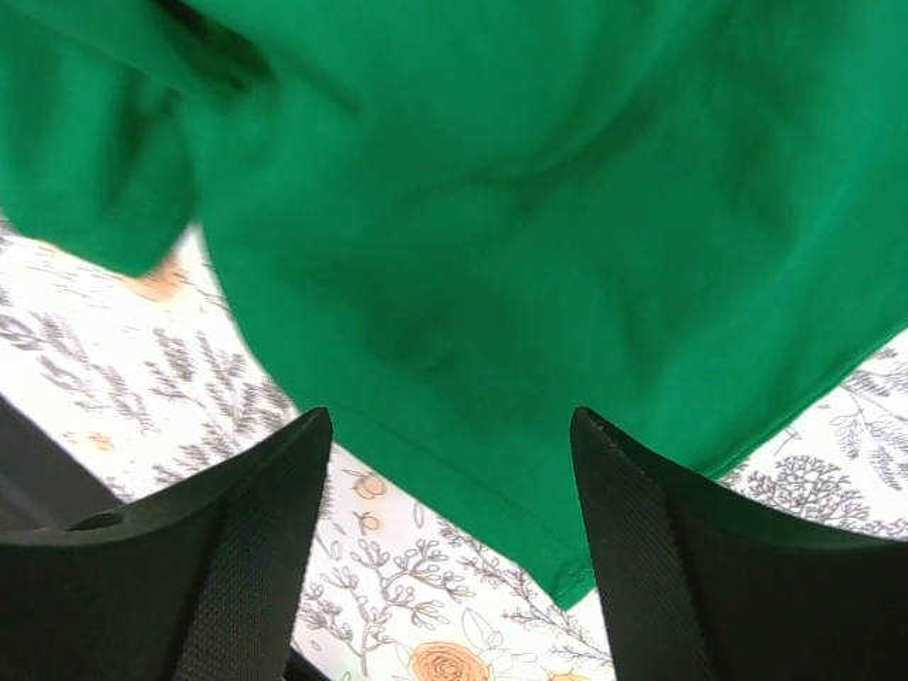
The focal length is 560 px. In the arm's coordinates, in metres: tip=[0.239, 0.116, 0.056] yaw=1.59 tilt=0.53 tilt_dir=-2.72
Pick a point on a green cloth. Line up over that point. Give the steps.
Green cloth: at (490, 216)
Spot straight below the gripper: (479, 356)
Offset right in the picture: about 0.003 m
Offset up in the picture: about 0.047 m
Picture right, in the arm's axes = (cos(yaw), sin(yaw)) = (cos(1.59), sin(1.59)) = (-0.019, 1.000)
Picture up, in the arm's axes = (-sin(yaw), cos(yaw)) = (-1.000, -0.019)
Move = offset right * picture right + offset up * picture up = 0.003 * (-0.019, 1.000) + 0.047 * (-1.000, -0.019) = (-0.047, 0.002) m
Target = tip + move = (0.239, 0.116) + (-0.047, 0.002) = (0.192, 0.118) m
Distance to move = sqrt((-0.047)^2 + 0.002^2) = 0.047 m
Lined up already (within 0.02 m)? 0.047 >= 0.02, so no
